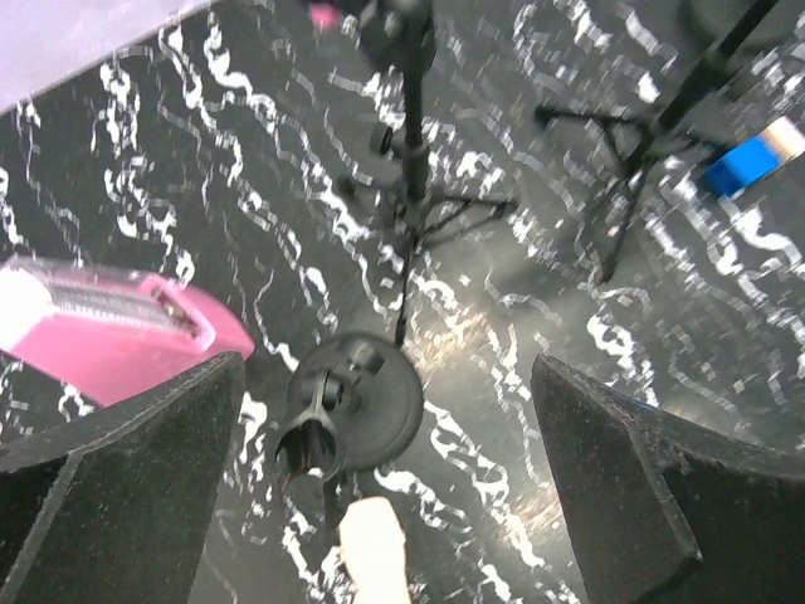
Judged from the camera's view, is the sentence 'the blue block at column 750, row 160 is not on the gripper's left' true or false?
true
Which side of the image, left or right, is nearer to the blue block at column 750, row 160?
right
